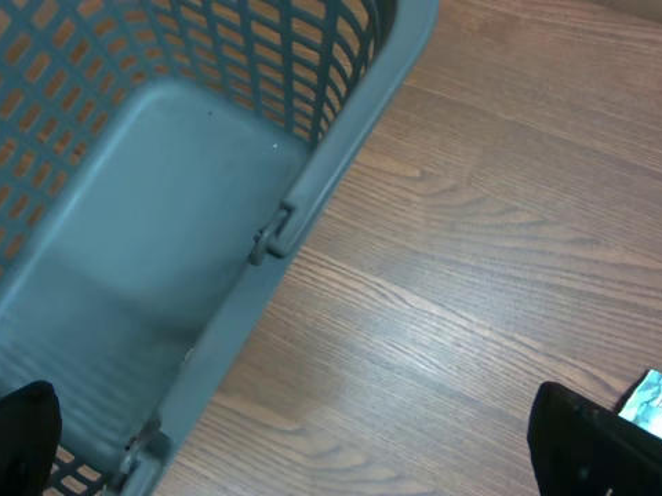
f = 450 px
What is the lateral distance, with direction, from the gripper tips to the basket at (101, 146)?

Left: 8 inches

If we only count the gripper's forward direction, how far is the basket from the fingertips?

16 inches

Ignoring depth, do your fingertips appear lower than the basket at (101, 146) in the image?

Yes

